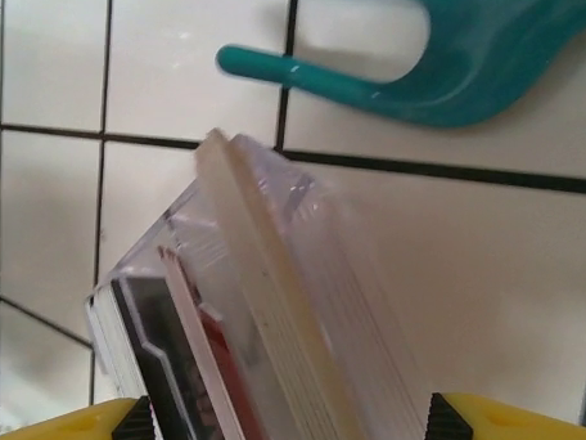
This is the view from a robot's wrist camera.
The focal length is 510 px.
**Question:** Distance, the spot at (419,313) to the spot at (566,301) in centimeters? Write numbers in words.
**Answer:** four centimetres

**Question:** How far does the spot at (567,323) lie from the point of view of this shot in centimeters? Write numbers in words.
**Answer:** twelve centimetres

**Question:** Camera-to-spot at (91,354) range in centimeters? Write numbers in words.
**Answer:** twenty-four centimetres

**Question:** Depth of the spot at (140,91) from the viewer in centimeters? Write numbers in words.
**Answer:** twenty-one centimetres

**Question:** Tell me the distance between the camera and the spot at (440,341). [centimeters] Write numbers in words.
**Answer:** fourteen centimetres

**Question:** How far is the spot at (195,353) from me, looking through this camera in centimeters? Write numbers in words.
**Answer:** thirteen centimetres

